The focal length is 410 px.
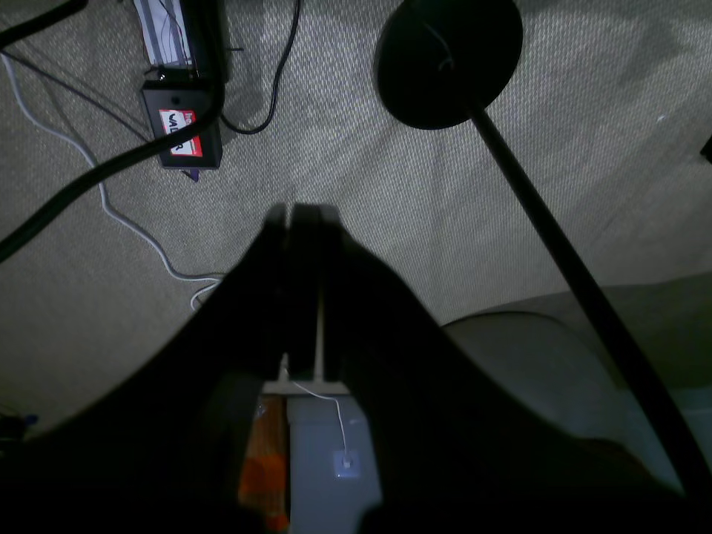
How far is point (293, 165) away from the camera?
2.510 feet

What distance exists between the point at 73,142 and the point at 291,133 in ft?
1.272

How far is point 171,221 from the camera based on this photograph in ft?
2.700

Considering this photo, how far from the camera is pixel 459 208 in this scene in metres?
0.901

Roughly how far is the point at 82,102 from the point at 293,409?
1259 millimetres

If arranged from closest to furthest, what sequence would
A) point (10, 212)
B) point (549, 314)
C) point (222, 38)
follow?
1. point (222, 38)
2. point (10, 212)
3. point (549, 314)

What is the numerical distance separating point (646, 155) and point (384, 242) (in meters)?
0.531

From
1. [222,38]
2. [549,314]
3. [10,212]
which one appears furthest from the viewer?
[549,314]

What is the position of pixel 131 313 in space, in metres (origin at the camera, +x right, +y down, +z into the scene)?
(-0.593, 0.123, 1.012)

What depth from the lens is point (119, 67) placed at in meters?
0.594

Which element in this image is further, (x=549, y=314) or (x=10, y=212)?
(x=549, y=314)

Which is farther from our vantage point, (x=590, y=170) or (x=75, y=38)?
(x=590, y=170)

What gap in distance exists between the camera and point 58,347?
1.076m

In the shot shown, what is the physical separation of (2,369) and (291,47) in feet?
4.185

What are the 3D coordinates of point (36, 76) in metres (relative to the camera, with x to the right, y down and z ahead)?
(-0.504, -0.303, 0.585)

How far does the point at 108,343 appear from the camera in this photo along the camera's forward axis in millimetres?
1091

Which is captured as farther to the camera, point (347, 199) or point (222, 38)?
point (347, 199)

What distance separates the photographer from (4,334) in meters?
1.008

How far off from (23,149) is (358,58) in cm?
61.5

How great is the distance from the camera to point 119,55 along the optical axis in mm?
582

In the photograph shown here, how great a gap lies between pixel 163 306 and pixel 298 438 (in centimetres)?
77.6

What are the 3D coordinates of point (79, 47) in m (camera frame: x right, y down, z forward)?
(-0.417, -0.333, 0.567)

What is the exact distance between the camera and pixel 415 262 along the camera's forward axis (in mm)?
1014
